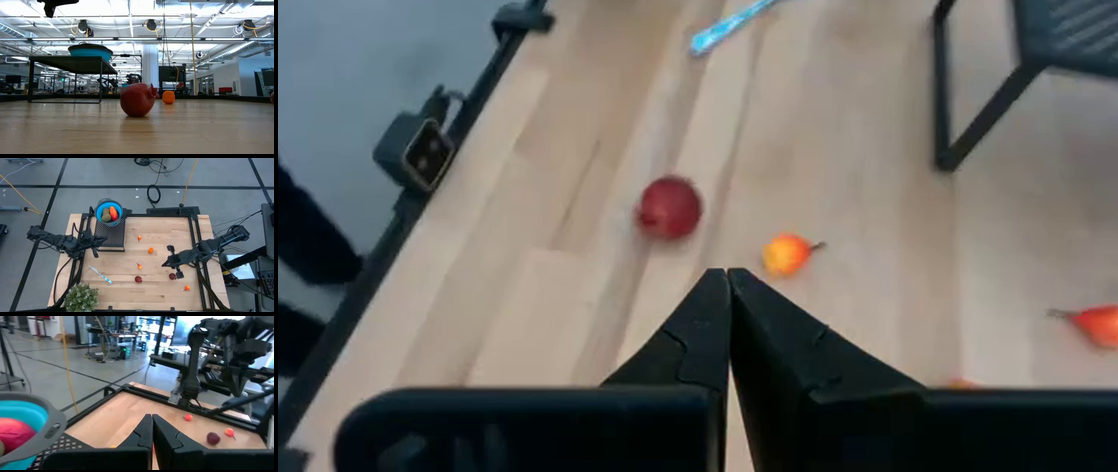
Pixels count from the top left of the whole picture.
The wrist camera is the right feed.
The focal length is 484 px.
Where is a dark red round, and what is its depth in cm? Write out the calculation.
Position in the image: (671, 207)
Endpoints: (656, 238), (683, 179)
Apparent size = √((683 − 656)² + (238 − 179)²) = 65 px
Actual size ≈ 4.8 cm
Distance from the camera = focal length × actual size / apparent size = 484 × 4.8 / 65 = 35.7 cm
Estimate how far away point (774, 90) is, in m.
0.455
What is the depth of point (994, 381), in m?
0.330
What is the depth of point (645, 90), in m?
0.451
